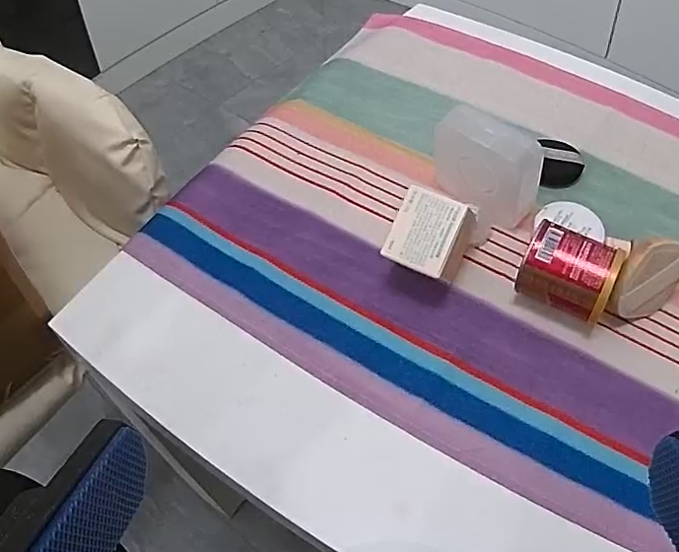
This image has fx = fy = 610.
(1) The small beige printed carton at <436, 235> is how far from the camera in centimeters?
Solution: 38.7
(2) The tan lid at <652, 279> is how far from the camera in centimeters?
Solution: 37.5
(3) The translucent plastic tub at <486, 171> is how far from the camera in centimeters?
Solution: 42.7
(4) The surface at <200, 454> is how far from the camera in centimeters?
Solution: 36.9
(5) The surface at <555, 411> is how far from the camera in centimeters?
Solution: 36.6
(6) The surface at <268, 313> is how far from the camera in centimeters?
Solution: 42.6
